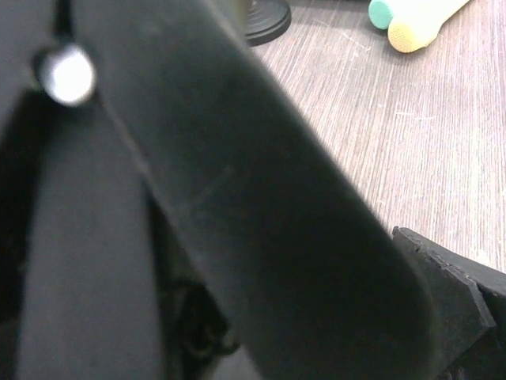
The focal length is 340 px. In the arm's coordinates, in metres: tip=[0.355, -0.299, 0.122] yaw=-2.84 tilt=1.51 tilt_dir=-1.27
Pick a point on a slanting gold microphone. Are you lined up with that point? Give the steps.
Slanting gold microphone: at (413, 37)
Where the gripper would land if lowered vertically: (311, 309)
Offset right in the image ≈ 0.116 m
Offset up in the image ≈ 0.263 m
Image right, in the arm's axes = (cos(yaw), sin(yaw)) = (cos(-2.84), sin(-2.84)) = (-0.955, -0.297)
Image up, in the arm's axes = (-sin(yaw), cos(yaw)) = (0.297, -0.955)
Move = offset right × image right + offset up × image up = 0.116 × (-0.955, -0.297) + 0.263 × (0.297, -0.955) = (-0.033, -0.286) m
Goal = tip + move = (0.355, -0.299) + (-0.033, -0.286) = (0.322, -0.585) m
Length of the move = √((-0.033)² + (-0.286)²) = 0.288 m
Lined up (within 0.02 m)? 0.288 ≥ 0.02, so no
